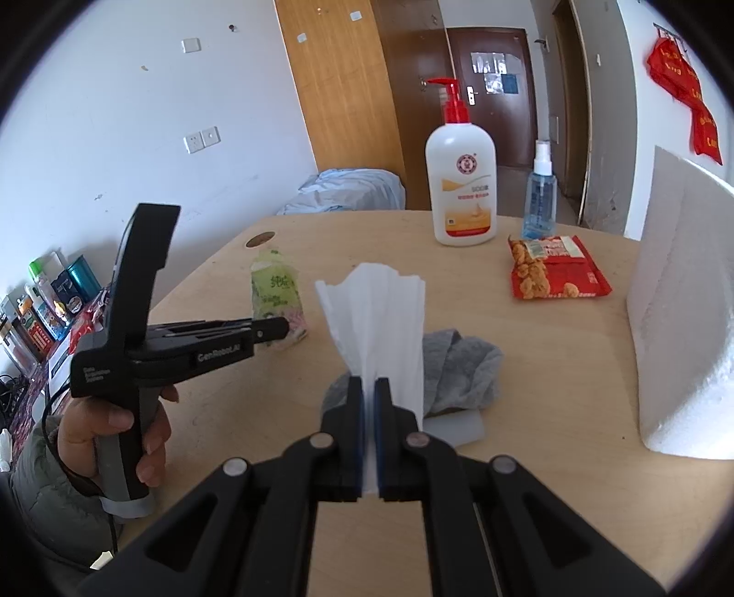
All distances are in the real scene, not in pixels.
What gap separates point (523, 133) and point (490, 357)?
3.95 meters

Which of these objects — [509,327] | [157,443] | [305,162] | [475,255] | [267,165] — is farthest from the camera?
[305,162]

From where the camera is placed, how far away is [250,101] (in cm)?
103.6

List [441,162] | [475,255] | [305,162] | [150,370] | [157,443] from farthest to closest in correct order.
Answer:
[305,162] → [475,255] → [441,162] → [157,443] → [150,370]

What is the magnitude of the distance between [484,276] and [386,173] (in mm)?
1352

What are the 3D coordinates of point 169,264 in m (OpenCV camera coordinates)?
(-0.810, -0.197, 0.925)

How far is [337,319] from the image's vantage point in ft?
0.47

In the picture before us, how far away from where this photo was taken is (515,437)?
0.482 ft

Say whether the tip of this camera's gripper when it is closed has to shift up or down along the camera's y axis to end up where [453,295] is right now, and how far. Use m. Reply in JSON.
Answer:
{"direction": "up", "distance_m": 0.053}

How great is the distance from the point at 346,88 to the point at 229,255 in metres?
1.36

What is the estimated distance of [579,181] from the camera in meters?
1.89

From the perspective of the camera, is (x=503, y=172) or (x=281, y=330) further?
(x=503, y=172)

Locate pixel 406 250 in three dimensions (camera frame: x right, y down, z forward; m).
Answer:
(0.047, -0.076, 0.337)

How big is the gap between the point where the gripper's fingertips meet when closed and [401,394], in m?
0.01

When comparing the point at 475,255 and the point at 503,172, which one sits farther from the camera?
the point at 503,172

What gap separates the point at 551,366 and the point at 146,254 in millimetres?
274

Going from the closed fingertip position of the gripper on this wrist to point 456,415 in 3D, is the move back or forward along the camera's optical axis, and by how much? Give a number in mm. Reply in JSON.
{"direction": "forward", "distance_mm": 30}

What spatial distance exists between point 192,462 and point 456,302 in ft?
0.89

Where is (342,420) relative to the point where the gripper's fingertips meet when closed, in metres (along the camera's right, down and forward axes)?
(-0.010, 0.000, -0.038)

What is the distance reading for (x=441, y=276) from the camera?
0.28 m

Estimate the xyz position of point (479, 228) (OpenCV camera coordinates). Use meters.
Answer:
(0.131, -0.098, 0.302)

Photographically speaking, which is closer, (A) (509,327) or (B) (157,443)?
(B) (157,443)

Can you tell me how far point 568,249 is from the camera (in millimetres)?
236

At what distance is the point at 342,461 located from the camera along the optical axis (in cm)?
7.3

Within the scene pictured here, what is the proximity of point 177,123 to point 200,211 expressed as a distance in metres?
0.42

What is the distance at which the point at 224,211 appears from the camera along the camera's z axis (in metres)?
1.12

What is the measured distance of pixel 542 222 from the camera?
0.918 feet
